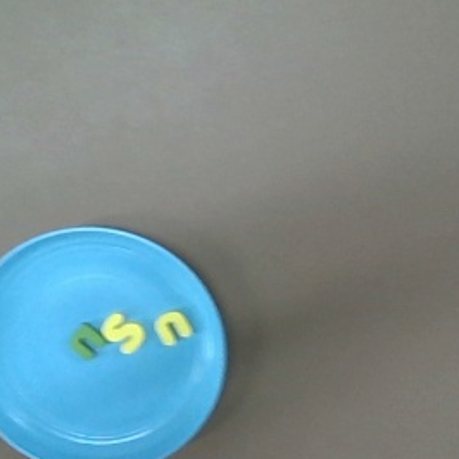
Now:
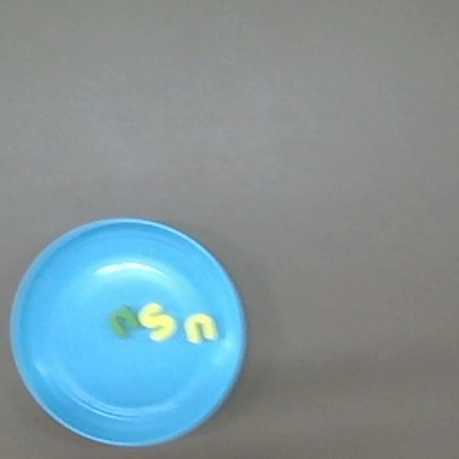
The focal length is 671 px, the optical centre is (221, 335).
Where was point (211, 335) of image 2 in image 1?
[186, 332]
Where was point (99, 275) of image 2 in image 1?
[46, 296]
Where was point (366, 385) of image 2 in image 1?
[370, 340]
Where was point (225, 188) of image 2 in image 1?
[159, 163]
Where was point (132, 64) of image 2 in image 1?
[11, 43]
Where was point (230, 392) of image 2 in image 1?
[223, 384]
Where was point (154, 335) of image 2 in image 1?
[124, 348]
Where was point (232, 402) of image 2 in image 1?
[228, 394]
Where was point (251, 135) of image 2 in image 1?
[172, 92]
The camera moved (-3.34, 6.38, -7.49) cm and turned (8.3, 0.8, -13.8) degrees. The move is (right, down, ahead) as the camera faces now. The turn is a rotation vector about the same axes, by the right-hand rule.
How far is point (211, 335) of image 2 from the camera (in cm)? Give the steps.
In image 1: (186, 332)
Lens distortion: small
Corrected for the turn = (186, 332) rotated by (-8.3, -0.8, 13.8) degrees = (166, 419)
Disparity in y = 419 - 335 = 84 px
Pixels from centre = 419 - 335 = 84 px
Depth = (focal length · move down - pixels from centre · move ahead) / disparity = (671 · 6.38 - 84 · (-7.49)) / 84 = (4280.98 - (-629.16)) / 84 = 4910.14 / 84 = 58.5 cm
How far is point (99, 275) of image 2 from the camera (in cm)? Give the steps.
In image 1: (46, 296)
Lens distortion: small
Corrected for the turn = (46, 296) rotated by (-8.3, -0.8, 13.8) degrees = (39, 351)
Disparity in y = 351 - 275 = 76 px
Pixels from centre = 351 - 335 = 16 px
Depth = (focal length · move down - pixels from centre · move ahead) / disparity = (671 · 6.38 - 16 · (-7.49)) / 76 = (4280.98 - (-119.84)) / 76 = 4400.82 / 76 = 57.9 cm
